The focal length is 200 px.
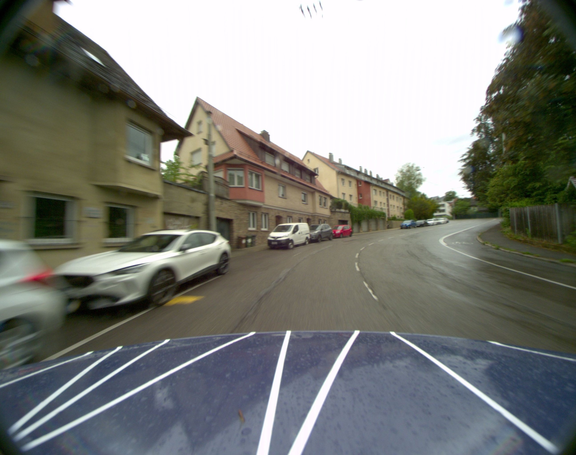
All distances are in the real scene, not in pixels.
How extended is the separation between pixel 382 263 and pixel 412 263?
1.27m

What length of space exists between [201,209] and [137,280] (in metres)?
8.51

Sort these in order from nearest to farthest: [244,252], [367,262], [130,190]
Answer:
[130,190]
[367,262]
[244,252]

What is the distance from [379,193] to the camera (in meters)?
49.4

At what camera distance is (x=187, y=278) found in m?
4.86

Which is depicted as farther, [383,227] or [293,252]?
[383,227]

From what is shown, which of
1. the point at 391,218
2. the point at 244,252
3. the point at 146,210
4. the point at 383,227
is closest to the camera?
the point at 146,210

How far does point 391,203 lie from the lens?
53.9m

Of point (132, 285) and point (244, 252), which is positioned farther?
point (244, 252)

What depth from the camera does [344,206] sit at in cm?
2930

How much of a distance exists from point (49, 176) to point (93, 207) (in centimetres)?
119

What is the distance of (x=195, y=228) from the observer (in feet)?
36.6

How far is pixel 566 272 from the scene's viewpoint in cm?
655

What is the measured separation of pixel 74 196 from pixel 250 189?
33.2 feet

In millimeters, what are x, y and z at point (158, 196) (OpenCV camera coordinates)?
(-5143, -1317, 7947)

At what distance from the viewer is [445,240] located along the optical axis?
1627cm

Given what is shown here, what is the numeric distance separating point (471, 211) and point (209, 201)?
305 ft

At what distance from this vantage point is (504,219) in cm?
1605

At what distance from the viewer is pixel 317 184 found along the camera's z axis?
27.6m

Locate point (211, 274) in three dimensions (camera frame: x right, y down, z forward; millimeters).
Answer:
(-2253, 1279, 5848)

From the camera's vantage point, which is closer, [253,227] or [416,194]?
[253,227]

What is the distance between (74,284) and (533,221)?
17.8 meters

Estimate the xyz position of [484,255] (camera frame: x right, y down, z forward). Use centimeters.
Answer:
(950, 123, 982)
